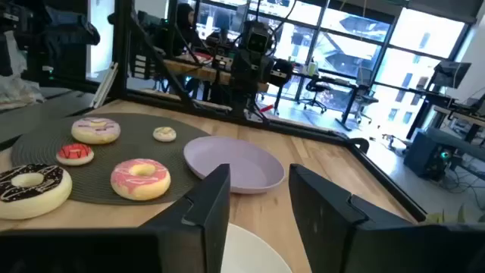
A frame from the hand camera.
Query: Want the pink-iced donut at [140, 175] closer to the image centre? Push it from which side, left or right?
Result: left
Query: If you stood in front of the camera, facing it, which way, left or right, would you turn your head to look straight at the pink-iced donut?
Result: right
